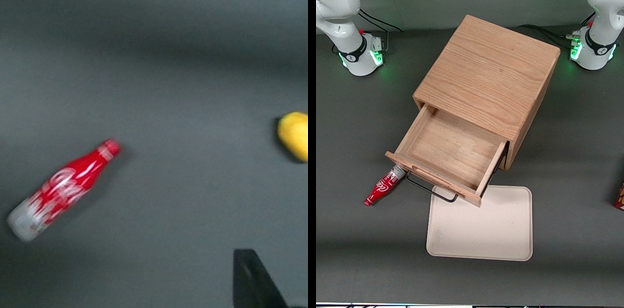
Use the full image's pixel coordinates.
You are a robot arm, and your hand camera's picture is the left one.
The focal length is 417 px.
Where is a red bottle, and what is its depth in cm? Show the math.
Location: (62, 192)
Edge pixels: (13, 233), (117, 143)
Apparent size = √((117 - 13)² + (233 - 143)²) = 138 px
Real size ≈ 20.4 cm
Depth = focal length × real size / apparent size = 417 × 20.4 / 138 = 61.6 cm
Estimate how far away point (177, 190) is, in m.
0.65
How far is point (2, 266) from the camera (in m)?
0.65
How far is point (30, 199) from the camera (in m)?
0.62
